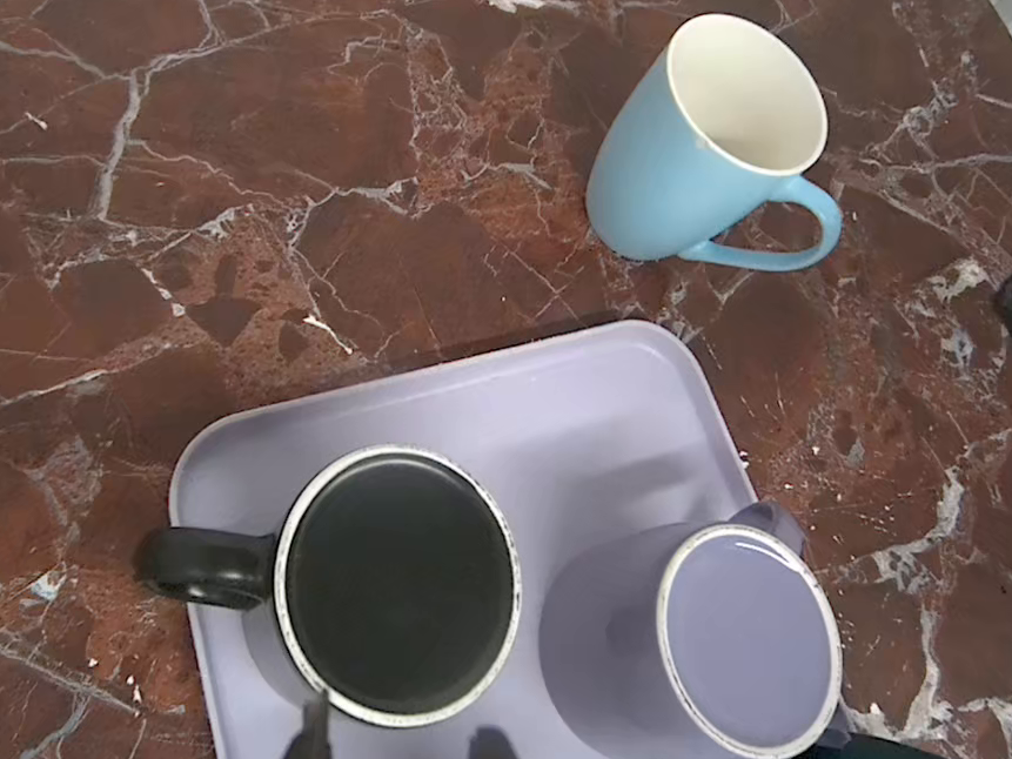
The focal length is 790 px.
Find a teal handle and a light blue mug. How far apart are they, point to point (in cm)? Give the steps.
Teal handle: at (792, 189), depth ≈ 36.3 cm
Light blue mug: at (752, 115), depth ≈ 39.7 cm
Difference across the image ≈ 4.0 cm
Depth difference = 39.7 - 36.3 = 3.4 cm
Straight-line distance = √(difference across the image² + depth difference²) = √(4.0² + 3.4²) = 5.2 cm
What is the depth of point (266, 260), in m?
0.384
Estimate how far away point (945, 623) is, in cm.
40.9
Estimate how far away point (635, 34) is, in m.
0.511
